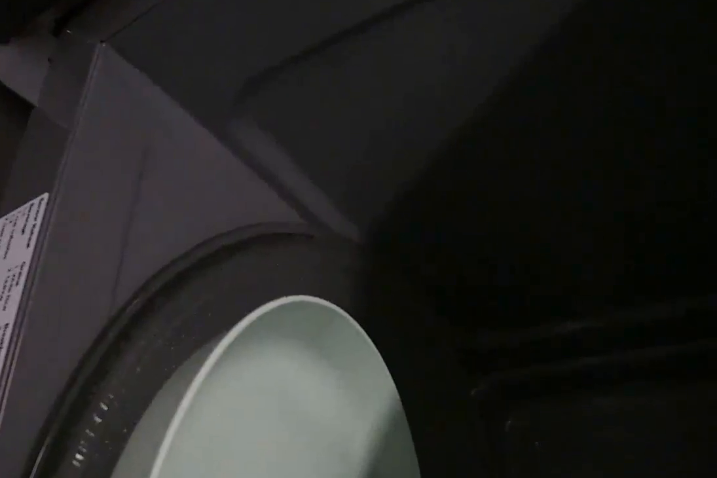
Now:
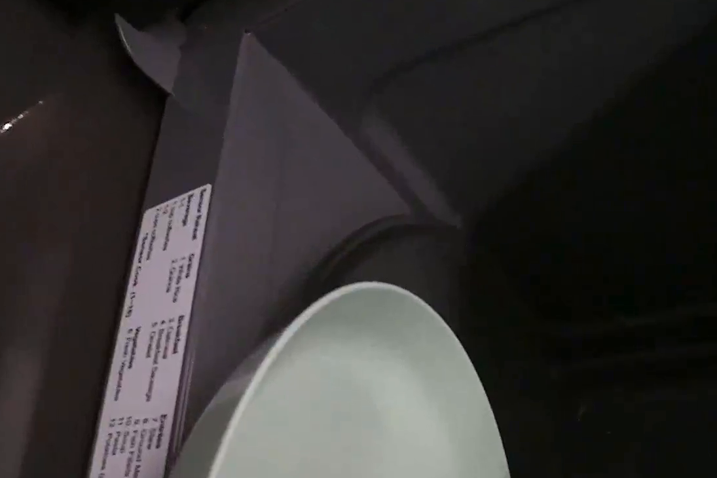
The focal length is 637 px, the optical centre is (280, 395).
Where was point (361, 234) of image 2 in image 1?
[222, 241]
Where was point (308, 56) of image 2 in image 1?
[168, 64]
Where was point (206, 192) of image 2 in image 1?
[43, 201]
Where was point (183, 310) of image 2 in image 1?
[9, 318]
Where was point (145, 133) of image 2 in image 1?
[10, 145]
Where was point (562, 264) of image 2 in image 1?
[469, 272]
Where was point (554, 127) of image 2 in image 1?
[430, 130]
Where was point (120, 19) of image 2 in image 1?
out of view
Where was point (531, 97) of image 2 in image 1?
[400, 100]
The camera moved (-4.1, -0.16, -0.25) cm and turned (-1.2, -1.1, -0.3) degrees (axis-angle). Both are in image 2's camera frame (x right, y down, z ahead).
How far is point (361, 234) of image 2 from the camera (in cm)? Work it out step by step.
Match in image 1: (222, 241)
Lens distortion: small
Corrected for the turn = (222, 241) rotated by (1.2, 1.1, 0.3) degrees = (235, 227)
Shift in x = 235 - 361 = -126 px
Pixels from centre = 235 - 280 = -45 px
Depth = (focal length * move right - pixels from centre * move ahead) / shift = (637 * (-4.1) - (-45) * (-0.25)) / (-126) = (-2611.7 - 11.25) / (-126) = -2622.95 / (-126) = 20.8 cm
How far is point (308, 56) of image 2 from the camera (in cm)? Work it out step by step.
Match in image 1: (168, 64)
Lens distortion: too large to triangulate
Depth by eye ~ 20.2 cm
